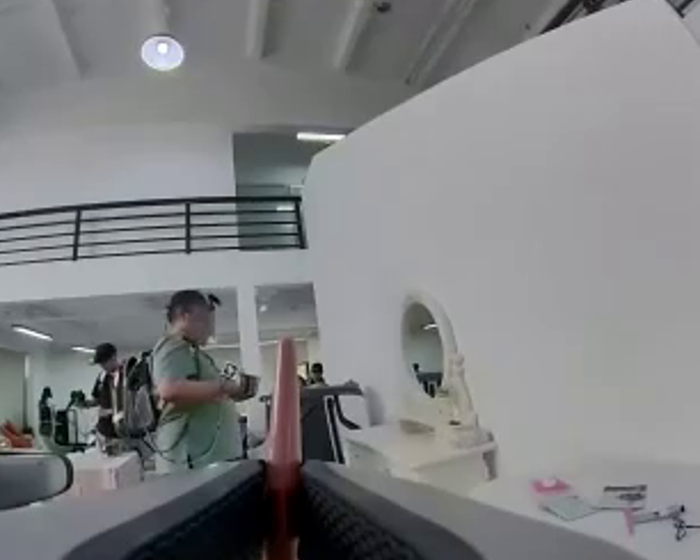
From where the picture was taken, the thin pink strip at pixel (280, 494) is about 0.09 metres away.
From where the picture was taken, the point at (202, 78) is about 4.78 metres away.
From where the picture was taken, the point at (534, 346) is about 1.33 metres away.
From where the picture was taken, the point at (94, 268) is about 3.56 metres away.
